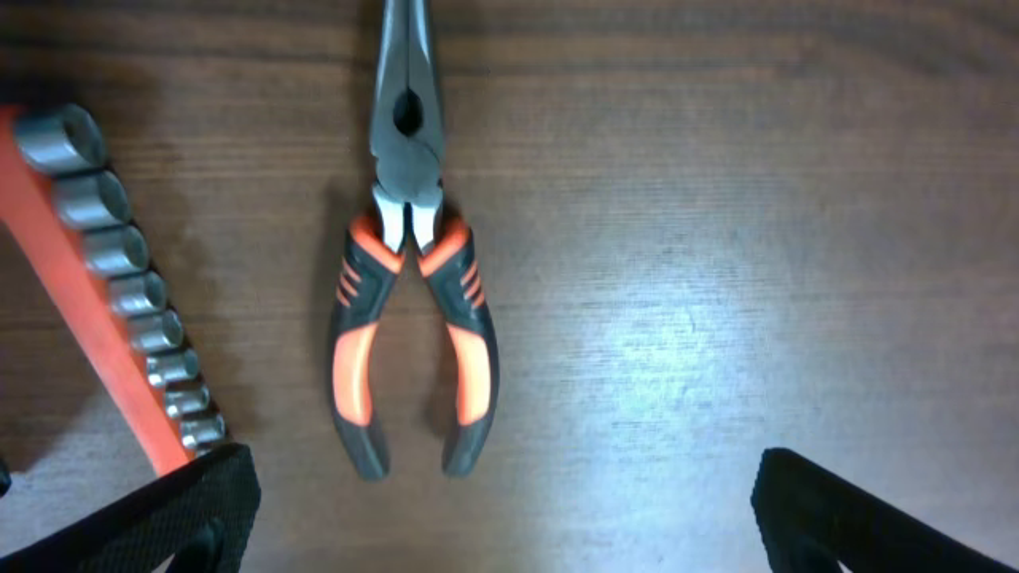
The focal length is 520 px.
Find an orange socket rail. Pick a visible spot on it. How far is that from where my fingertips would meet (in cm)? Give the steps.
Where the fingertips would meet: at (503, 474), depth ~ 9.5 cm
Orange socket rail: at (51, 244), depth ~ 13.0 cm
Forward = object depth - fingertip depth = 13.0 - 9.5 = 3.5 cm
Right of the fingertips ~ -11.5 cm
Down from the fingertips ~ -4.5 cm
Total distance = sqrt(forward**2 + right**2 + down**2) = sqrt(3.5**2 + (-11.5)**2 + (-4.5)**2) = 12.8 cm
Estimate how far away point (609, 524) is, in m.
0.221
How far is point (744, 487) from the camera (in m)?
0.221
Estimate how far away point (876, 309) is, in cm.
18.7
